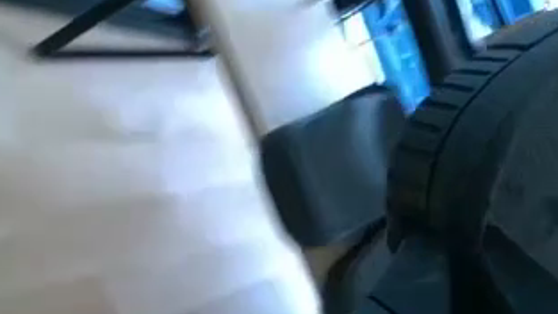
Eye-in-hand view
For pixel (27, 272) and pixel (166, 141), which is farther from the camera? Pixel (166, 141).
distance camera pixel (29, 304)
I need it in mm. Roughly 374 mm.
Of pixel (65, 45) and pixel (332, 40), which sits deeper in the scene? Pixel (332, 40).
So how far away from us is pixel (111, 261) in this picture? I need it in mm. Roughly 431 mm.
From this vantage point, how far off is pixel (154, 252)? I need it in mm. Roughly 466 mm.
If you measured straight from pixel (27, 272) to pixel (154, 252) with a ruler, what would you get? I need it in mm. Roughly 103 mm.
